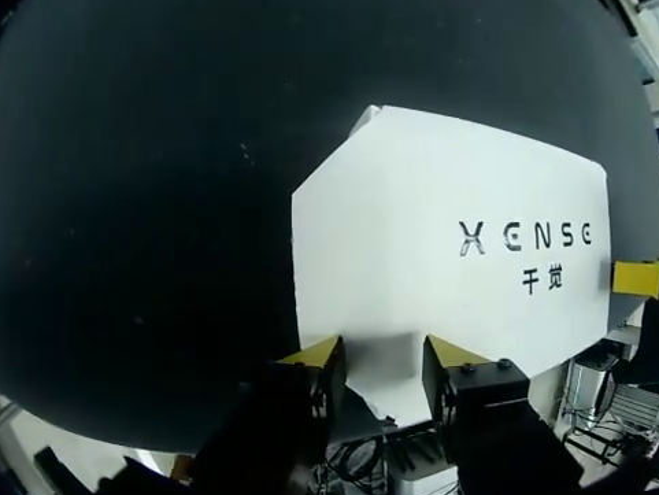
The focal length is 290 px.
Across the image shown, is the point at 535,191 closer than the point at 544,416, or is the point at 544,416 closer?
the point at 535,191

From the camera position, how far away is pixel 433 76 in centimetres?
16.0

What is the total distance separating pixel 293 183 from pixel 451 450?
0.134 m

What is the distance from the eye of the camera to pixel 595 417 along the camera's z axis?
0.853 meters

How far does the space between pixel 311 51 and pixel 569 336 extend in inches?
9.86

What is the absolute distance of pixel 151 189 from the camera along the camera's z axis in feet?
0.433

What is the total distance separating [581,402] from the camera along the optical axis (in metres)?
0.948

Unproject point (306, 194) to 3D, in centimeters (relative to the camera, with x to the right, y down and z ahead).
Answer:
(-1.0, -2.2, 11.8)

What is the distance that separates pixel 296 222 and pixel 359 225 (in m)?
0.026

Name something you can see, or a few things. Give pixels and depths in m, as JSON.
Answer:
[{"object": "box", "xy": [445, 242], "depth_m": 0.117}]

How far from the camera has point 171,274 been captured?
0.135 meters

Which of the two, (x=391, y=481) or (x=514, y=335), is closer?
(x=514, y=335)

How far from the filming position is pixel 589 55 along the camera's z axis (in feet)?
0.681

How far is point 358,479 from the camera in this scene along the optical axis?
2.618ft

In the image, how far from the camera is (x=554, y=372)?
1125mm

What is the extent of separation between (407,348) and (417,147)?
91 mm

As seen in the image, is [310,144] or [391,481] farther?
[391,481]

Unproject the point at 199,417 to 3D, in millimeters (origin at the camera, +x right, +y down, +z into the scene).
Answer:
(-82, 99, 137)
